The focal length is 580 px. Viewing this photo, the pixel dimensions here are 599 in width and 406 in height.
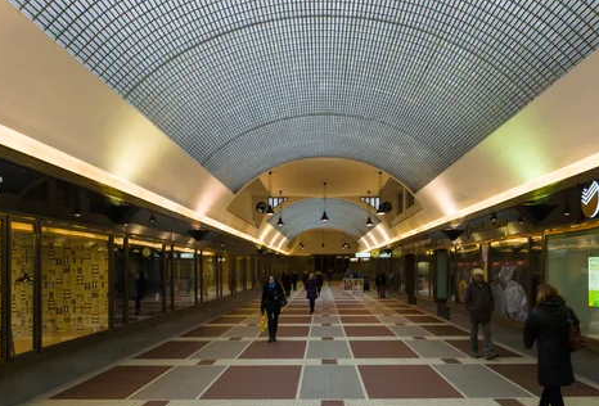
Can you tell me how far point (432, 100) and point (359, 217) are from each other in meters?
32.2

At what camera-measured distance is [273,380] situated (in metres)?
8.46

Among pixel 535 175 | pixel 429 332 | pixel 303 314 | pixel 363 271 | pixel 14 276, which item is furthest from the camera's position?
pixel 363 271

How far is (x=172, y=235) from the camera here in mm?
14514

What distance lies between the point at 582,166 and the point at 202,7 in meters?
6.77

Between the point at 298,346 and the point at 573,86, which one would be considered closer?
the point at 573,86

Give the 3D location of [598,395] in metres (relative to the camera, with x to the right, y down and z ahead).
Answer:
(3.95, 2.54, 7.35)

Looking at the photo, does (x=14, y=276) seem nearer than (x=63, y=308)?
Yes

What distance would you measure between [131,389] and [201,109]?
23.2ft

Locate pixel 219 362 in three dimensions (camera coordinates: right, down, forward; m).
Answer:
(-1.41, 2.82, 10.14)

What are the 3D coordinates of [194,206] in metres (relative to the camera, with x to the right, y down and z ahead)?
(-3.15, 0.11, 17.58)

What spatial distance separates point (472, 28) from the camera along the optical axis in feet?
33.1

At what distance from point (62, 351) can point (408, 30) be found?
8137mm

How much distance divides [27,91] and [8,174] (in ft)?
3.44

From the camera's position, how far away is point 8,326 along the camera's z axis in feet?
23.5

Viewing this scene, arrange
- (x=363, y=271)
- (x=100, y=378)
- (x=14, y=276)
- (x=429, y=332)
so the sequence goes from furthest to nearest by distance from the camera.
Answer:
(x=363, y=271) > (x=429, y=332) > (x=100, y=378) > (x=14, y=276)

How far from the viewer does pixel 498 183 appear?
12755mm

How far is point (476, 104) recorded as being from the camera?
12183 mm

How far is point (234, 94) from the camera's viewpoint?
1371cm

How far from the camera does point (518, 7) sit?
8799 mm

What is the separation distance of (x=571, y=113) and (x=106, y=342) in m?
8.50

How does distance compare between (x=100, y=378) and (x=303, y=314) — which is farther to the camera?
(x=303, y=314)

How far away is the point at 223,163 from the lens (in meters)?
17.4
